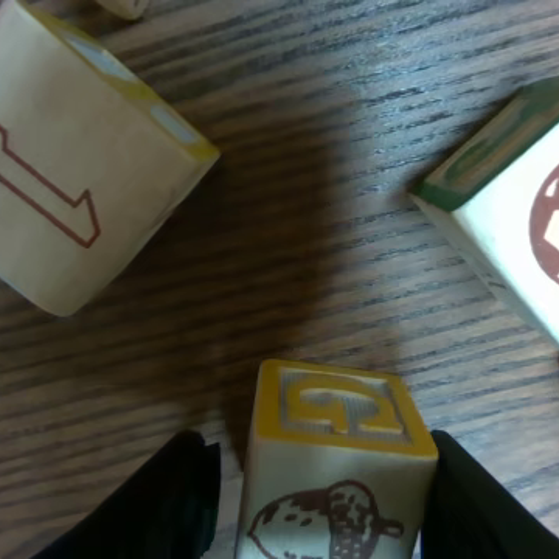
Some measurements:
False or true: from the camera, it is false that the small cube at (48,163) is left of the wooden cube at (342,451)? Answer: false
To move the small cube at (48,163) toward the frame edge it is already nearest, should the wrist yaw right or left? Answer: right
